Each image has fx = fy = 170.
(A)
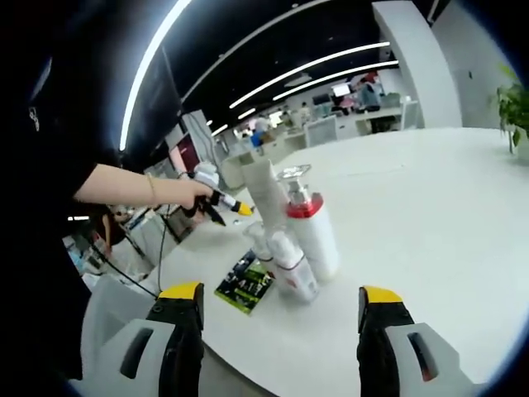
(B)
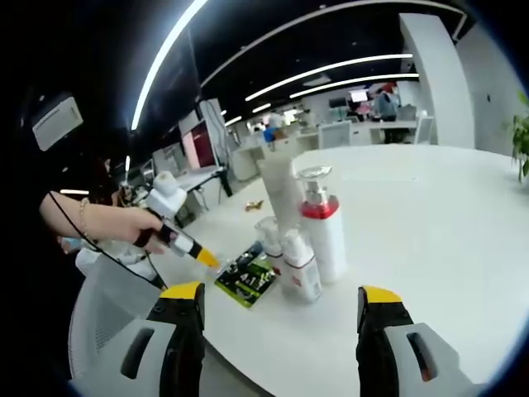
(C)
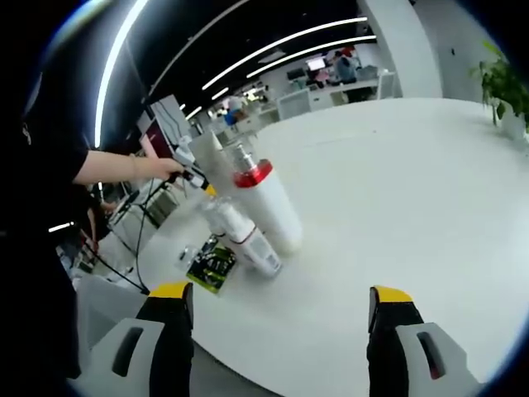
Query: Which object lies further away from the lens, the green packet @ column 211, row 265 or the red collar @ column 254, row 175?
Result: green packet
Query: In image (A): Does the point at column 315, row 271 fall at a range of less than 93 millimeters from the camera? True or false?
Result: false
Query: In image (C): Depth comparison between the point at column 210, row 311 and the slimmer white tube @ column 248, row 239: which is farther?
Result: point at column 210, row 311
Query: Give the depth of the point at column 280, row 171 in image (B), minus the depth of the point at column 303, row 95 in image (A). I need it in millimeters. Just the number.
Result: -4246
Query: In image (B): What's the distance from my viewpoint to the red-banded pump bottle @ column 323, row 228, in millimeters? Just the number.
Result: 187
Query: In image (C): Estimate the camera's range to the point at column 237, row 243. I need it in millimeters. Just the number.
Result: 177
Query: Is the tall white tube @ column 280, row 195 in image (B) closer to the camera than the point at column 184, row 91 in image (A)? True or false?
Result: true
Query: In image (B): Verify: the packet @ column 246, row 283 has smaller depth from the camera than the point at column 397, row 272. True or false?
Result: false
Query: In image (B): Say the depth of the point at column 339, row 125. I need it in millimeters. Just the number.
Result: 1690
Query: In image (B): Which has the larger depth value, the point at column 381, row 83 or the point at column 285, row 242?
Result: point at column 381, row 83
